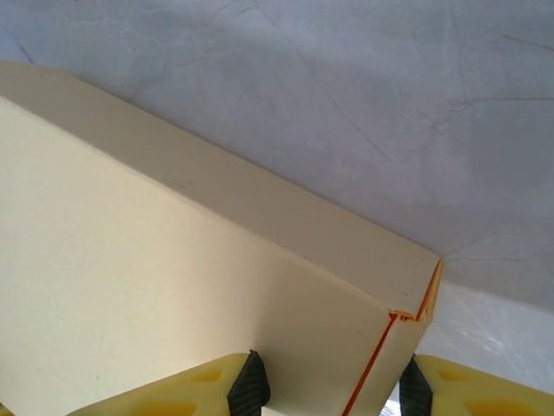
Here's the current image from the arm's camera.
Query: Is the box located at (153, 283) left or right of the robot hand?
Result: Left.
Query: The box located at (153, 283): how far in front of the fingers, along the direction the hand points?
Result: 0.013m.
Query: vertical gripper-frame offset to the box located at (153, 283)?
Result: Up 0.016m.
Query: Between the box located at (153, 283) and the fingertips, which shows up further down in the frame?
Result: The fingertips.
